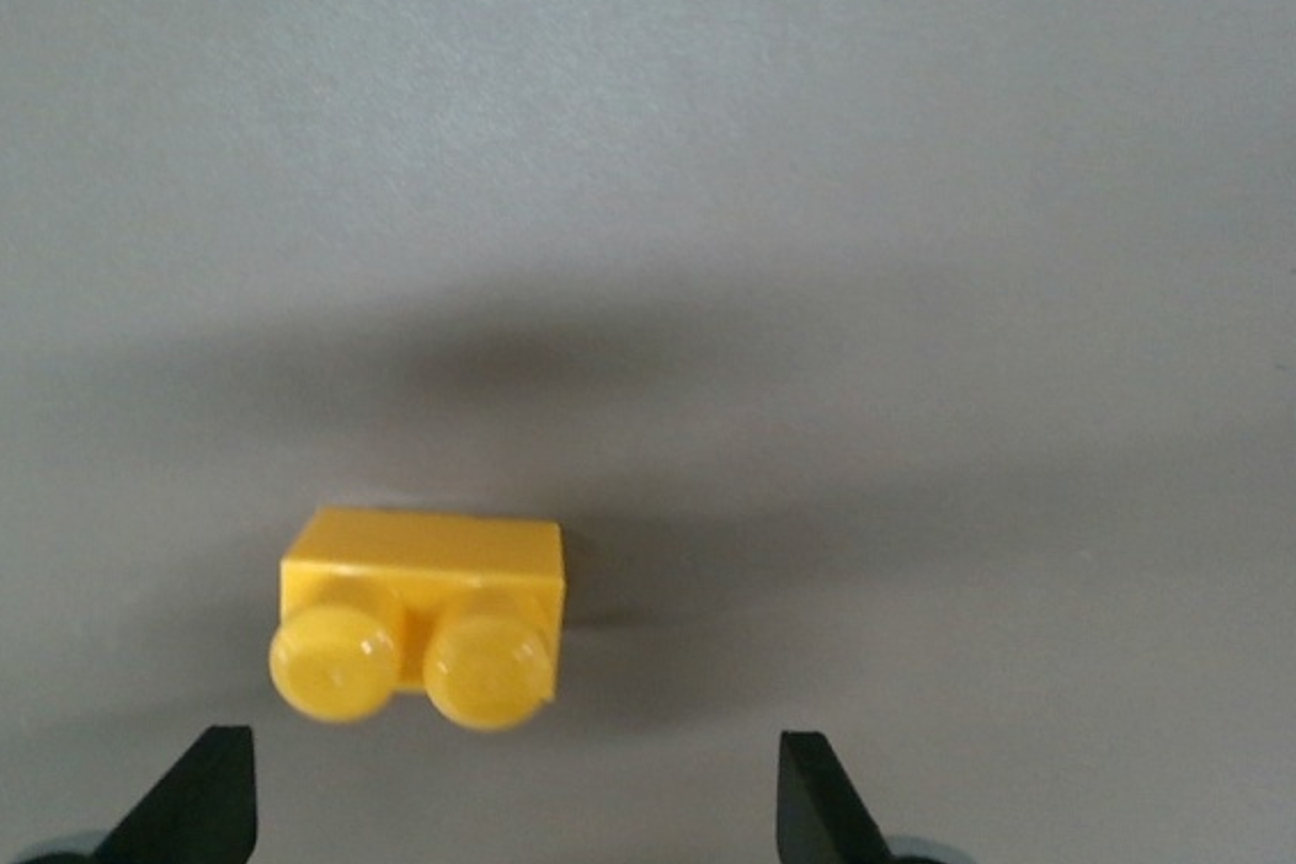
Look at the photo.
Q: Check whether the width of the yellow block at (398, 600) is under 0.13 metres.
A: yes
